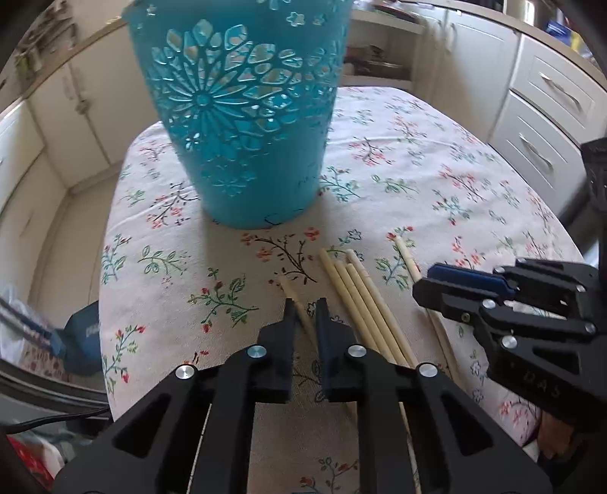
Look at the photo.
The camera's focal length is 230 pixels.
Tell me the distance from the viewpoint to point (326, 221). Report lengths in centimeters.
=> 16.8 centimeters
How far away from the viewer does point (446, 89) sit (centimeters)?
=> 60.8 centimeters
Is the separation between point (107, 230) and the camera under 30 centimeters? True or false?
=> True
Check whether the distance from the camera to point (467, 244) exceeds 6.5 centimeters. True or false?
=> True
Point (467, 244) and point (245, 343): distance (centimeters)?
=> 17.8 centimeters
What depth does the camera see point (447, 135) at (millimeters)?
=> 258 millimeters
